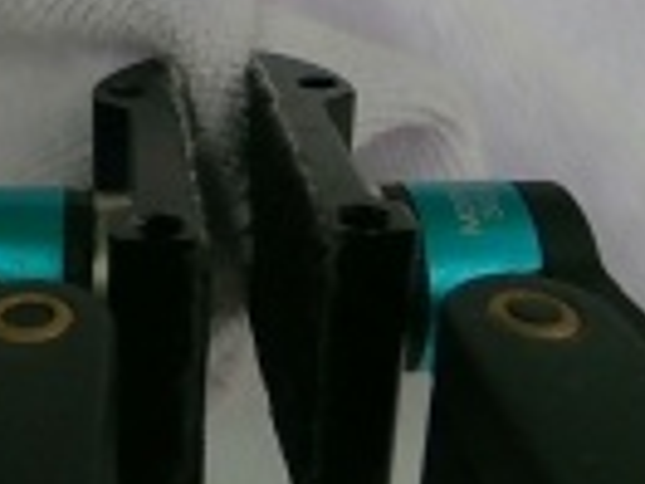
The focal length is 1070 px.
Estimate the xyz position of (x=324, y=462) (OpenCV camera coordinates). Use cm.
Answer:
(0.0, 1.7, 8.7)

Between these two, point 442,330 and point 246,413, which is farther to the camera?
point 246,413

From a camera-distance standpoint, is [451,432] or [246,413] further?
[246,413]

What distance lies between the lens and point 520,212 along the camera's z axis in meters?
0.088

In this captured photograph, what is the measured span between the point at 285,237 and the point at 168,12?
0.156 ft

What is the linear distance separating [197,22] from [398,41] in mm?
48

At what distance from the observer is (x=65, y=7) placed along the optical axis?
0.412 ft

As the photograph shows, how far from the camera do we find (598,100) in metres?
0.176

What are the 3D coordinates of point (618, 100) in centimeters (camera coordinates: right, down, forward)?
(4.5, -2.3, 17.7)

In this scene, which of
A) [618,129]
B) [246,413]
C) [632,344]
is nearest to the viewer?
[632,344]

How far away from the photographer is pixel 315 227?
0.275ft

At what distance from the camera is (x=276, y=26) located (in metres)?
0.152

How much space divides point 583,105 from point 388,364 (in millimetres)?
102

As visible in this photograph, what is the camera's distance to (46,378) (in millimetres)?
63

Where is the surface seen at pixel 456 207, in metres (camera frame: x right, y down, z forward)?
(0.010, -0.003, 0.088)

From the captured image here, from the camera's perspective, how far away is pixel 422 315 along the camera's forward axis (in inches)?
3.33

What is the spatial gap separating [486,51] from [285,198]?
8.8 centimetres

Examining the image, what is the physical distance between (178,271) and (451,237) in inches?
0.84

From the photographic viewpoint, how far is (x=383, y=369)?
0.279 feet

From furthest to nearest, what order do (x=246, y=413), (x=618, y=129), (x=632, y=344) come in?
1. (x=618, y=129)
2. (x=246, y=413)
3. (x=632, y=344)

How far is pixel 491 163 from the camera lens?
0.169 m

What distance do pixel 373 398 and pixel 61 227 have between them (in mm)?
28
